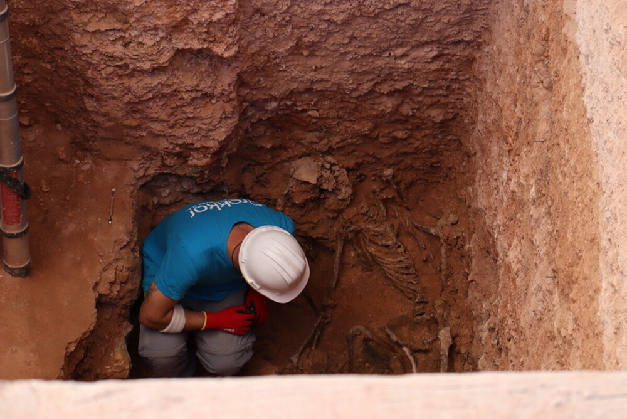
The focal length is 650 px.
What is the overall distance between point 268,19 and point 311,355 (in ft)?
5.68

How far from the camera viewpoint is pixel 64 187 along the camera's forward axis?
295cm

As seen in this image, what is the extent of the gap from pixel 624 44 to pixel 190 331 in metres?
2.47

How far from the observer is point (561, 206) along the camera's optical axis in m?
2.05

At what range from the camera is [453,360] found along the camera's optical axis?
10.3 ft

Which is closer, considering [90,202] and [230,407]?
[230,407]

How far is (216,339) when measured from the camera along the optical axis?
10.7ft

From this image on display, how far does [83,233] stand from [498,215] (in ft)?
5.89

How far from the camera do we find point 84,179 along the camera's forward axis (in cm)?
301

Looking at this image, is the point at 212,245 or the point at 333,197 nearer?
the point at 212,245

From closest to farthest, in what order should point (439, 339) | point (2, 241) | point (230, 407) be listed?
point (230, 407)
point (2, 241)
point (439, 339)

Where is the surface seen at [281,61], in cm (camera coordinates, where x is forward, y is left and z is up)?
(303, 15, 69)

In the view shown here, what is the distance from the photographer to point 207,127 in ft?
9.88

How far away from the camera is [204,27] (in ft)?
8.79

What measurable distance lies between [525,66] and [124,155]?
180 cm

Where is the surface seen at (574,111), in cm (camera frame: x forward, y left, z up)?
(202, -81, 30)

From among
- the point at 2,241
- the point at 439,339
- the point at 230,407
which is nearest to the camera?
the point at 230,407

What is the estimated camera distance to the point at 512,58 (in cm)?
262

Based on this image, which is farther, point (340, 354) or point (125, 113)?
point (340, 354)

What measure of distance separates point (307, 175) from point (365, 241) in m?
0.53

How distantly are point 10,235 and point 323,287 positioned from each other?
1752mm

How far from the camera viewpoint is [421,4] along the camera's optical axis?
2.83m

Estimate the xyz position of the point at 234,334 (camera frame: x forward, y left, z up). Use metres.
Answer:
(3.25, 0.39, -0.62)
